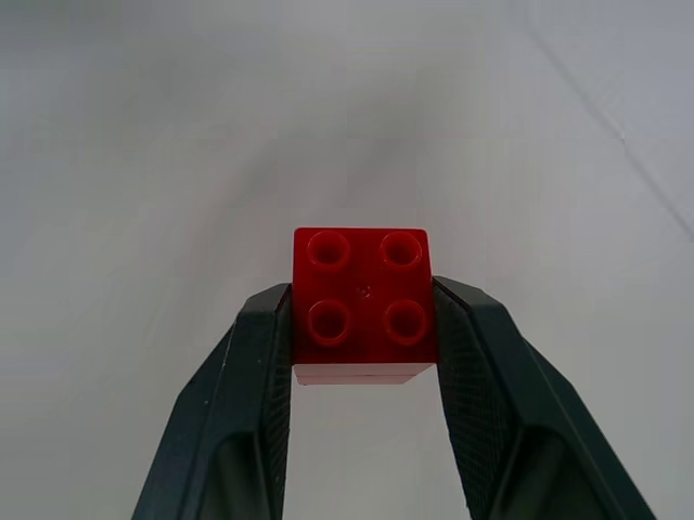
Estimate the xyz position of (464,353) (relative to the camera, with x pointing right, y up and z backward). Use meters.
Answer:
(0.021, -0.016, -0.073)

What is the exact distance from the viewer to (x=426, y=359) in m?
0.087

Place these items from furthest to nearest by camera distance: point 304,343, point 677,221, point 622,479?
point 677,221
point 304,343
point 622,479

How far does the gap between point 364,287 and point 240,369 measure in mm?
35

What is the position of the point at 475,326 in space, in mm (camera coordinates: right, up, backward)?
(22, -11, -70)

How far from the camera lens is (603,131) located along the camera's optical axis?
272mm

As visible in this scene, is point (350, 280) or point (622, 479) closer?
point (622, 479)

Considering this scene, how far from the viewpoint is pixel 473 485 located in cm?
7.0

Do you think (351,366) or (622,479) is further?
(351,366)

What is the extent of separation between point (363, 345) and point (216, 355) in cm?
3.1

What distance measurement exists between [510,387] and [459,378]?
16 millimetres

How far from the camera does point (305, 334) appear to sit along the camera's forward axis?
0.086 metres

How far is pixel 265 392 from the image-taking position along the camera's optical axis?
62mm

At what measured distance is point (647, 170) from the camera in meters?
0.263

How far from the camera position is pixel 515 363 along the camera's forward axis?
6.3cm

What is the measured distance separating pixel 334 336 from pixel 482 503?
39 millimetres

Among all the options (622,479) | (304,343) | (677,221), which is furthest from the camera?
(677,221)

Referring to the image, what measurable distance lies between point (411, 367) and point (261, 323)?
37 mm

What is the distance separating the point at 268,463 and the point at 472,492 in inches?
1.37

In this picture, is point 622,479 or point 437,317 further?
point 437,317

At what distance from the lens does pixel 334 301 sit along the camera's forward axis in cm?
8.7

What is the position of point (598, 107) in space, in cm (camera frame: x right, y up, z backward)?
(17.0, 10.0, -28.1)

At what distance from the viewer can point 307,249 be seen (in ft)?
0.295
